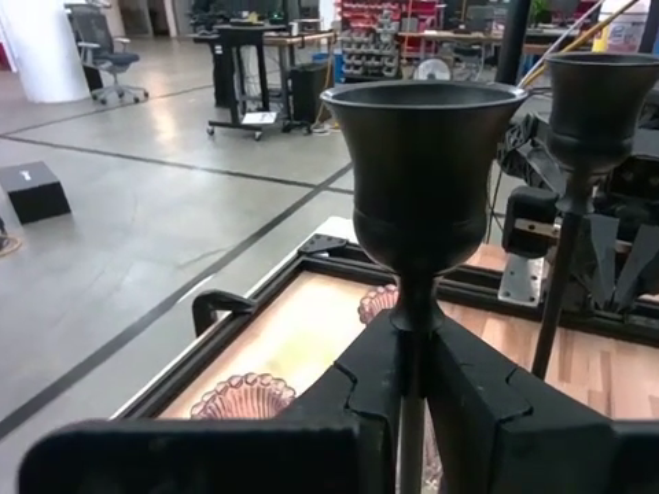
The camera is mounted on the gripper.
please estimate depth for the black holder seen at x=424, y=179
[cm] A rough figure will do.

It's roughly 8 cm from the lens.

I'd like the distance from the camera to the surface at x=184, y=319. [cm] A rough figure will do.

Estimated at 162 cm.

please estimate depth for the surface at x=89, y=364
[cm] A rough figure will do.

About 144 cm from the camera.

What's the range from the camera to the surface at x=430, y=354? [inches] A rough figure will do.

The surface at x=430, y=354 sits about 4 in away.

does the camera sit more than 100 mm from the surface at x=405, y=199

Nope

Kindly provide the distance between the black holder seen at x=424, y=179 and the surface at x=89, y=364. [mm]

Approximately 1604 mm.

